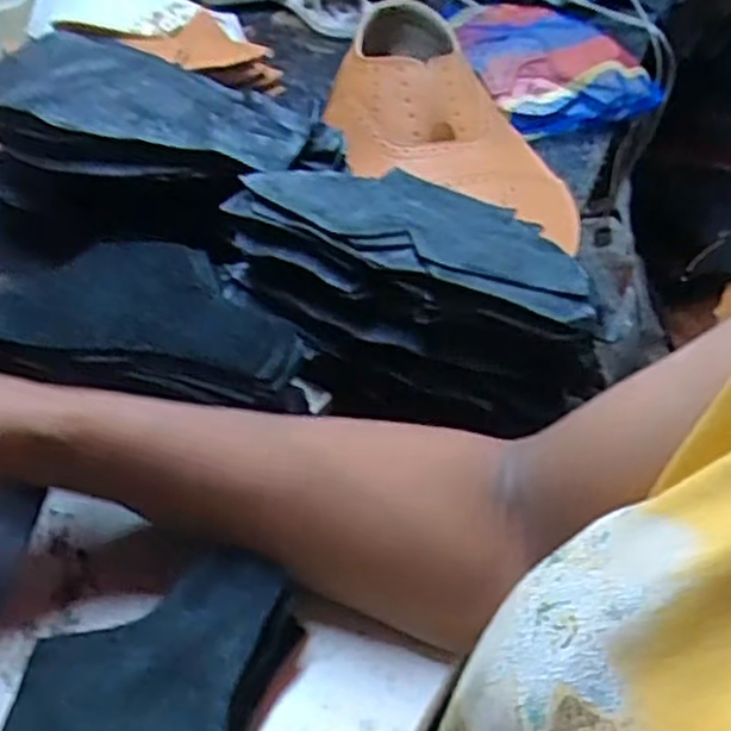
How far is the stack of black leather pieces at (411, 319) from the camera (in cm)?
46.0
